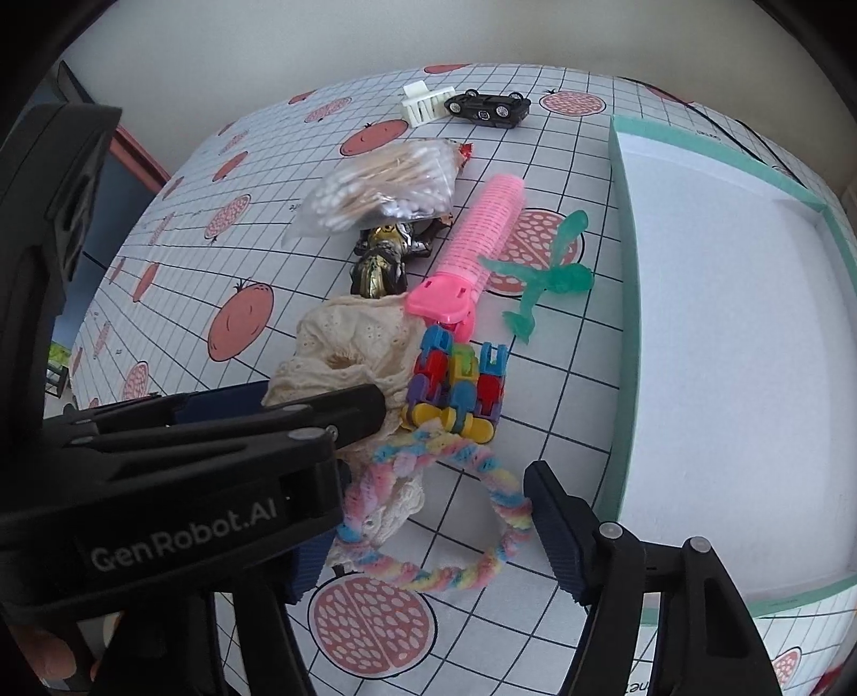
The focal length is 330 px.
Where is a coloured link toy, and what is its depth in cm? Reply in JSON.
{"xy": [453, 387], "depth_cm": 11.4}
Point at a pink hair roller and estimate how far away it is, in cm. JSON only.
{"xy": [444, 298], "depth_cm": 13.8}
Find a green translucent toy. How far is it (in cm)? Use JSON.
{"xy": [561, 279], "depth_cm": 14.5}
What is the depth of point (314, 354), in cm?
13.5
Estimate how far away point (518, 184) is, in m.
0.16
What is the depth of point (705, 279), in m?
0.13
